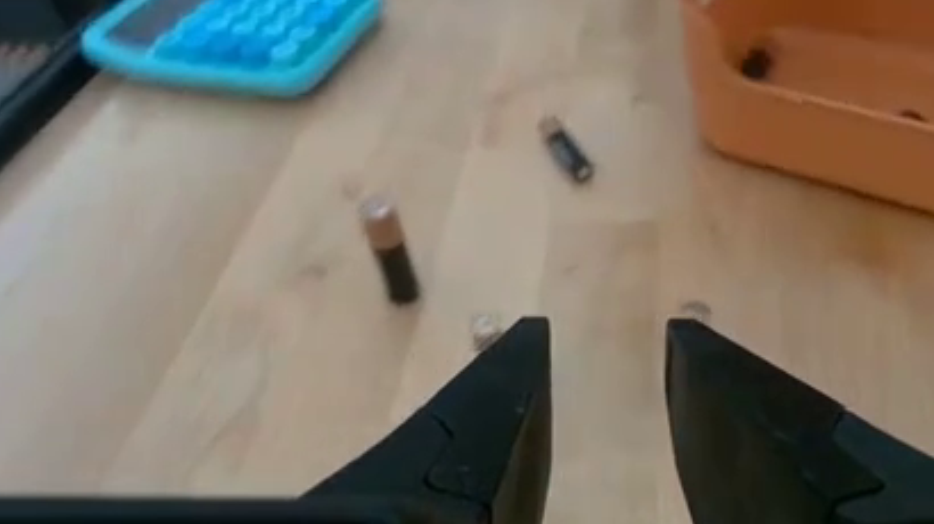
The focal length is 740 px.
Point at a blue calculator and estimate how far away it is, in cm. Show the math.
Pixel: (231, 28)
Edges: (103, 14), (359, 39)
Size in the image = sqrt((359 - 103)^2 + (39 - 14)^2) = 257 px
Real size: about 16.3 cm
Depth = focal length * real size / size in the image = 740 * 16.3 / 257 = 46.9 cm
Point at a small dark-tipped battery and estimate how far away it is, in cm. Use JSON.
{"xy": [377, 213], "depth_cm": 27.2}
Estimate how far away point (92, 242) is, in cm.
34.4
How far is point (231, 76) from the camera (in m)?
0.407
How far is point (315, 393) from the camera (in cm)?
27.3
